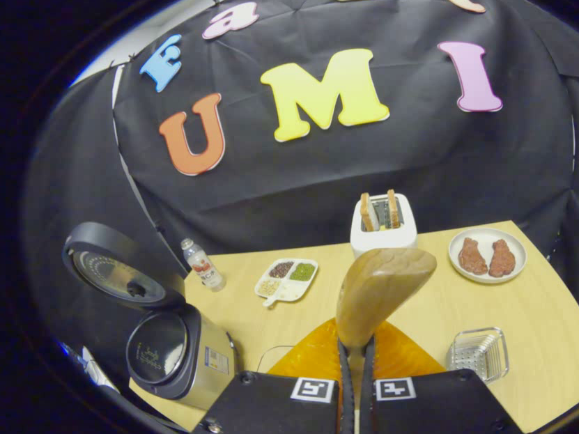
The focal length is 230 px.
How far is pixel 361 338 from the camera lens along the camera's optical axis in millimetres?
90

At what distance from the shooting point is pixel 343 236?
0.826m

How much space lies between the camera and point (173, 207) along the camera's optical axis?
0.977 m

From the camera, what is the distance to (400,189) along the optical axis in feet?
2.249

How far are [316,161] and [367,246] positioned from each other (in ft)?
1.473

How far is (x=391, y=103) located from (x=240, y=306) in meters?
0.824

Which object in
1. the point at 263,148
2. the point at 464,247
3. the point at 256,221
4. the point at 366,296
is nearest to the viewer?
the point at 366,296

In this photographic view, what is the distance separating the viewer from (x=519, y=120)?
397 mm

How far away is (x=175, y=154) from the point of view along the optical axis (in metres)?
0.836

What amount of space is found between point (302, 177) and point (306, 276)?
1.255 ft

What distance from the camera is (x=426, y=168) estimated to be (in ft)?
2.054

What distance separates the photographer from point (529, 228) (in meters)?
0.529

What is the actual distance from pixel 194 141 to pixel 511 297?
1116 millimetres

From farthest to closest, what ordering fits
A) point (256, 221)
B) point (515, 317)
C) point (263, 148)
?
point (256, 221) > point (263, 148) > point (515, 317)

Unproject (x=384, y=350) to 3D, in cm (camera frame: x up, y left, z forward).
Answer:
(-7.3, -4.1, 8.4)

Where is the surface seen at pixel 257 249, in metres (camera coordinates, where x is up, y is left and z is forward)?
(-0.156, 0.143, 0.966)

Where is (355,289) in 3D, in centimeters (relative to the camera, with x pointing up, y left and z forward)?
(-3.1, -2.4, 7.9)

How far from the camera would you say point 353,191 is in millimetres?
739

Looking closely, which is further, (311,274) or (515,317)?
(311,274)

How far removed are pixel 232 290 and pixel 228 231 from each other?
359 mm

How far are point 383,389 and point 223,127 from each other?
0.872 metres

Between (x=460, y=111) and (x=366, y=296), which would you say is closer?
(x=366, y=296)

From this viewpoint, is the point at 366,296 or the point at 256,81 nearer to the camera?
the point at 366,296
